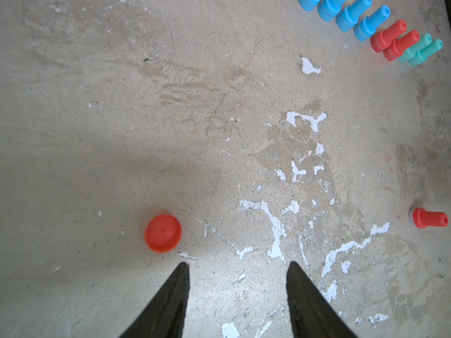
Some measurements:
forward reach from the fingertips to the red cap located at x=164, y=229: 4.8 centimetres.
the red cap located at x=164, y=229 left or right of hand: Left.
